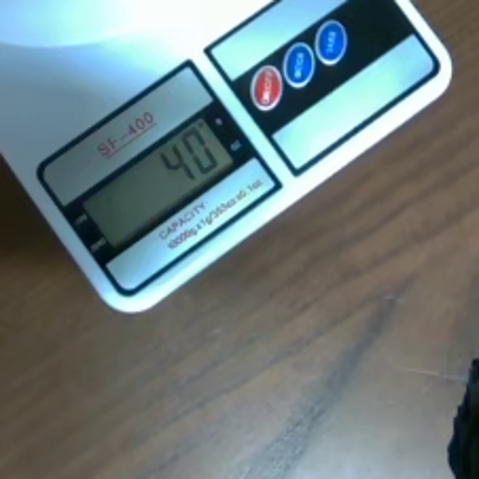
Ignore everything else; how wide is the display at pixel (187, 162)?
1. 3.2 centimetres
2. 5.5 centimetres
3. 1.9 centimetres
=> 3. 1.9 centimetres
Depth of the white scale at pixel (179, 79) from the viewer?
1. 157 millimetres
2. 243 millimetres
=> 2. 243 millimetres
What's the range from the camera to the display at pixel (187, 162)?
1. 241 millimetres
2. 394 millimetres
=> 1. 241 millimetres
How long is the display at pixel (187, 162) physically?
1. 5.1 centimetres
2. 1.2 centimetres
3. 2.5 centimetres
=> 1. 5.1 centimetres
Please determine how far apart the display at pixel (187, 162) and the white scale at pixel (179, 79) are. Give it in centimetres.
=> 2.9 centimetres
